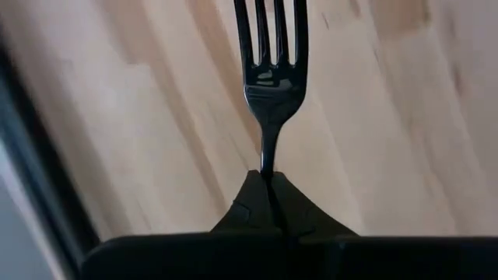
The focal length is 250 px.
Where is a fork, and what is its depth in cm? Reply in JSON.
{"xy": [274, 81], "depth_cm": 10.4}
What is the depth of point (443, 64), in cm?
17.3
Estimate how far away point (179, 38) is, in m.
0.171
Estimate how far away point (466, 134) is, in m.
0.178
